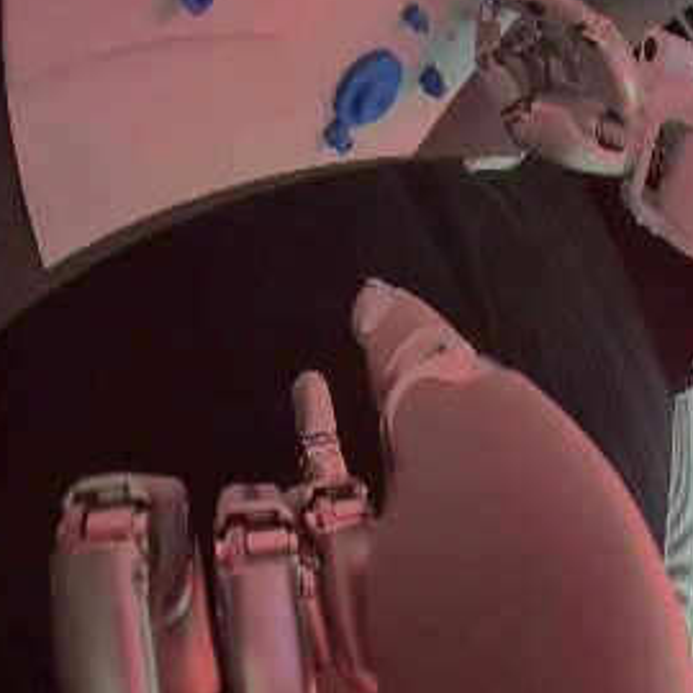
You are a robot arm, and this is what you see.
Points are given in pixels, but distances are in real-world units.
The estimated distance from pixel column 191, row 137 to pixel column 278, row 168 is 9.5 cm.
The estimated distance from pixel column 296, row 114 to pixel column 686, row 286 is 284.2 cm.
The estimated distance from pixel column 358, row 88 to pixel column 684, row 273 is 278.5 cm.
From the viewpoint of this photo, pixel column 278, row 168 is 29.0 cm away.
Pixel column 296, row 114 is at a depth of 25.2 cm.
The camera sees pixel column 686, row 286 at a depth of 172.2 cm.
